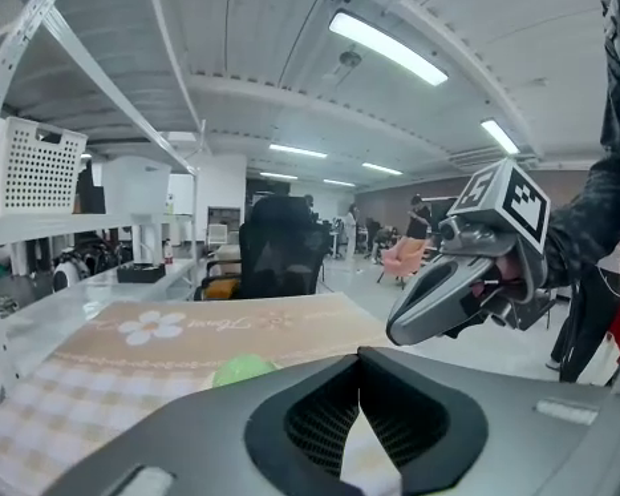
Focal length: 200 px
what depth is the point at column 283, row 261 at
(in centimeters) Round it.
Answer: Approximately 108 centimeters.
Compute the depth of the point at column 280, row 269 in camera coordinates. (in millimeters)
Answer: Approximately 1086 millimeters.
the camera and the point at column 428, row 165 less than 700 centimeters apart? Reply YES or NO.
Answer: YES
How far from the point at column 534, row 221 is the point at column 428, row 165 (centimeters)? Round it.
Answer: ~483 centimeters
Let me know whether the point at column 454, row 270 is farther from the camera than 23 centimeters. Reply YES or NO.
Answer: NO
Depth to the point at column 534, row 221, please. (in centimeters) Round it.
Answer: Around 10 centimeters.
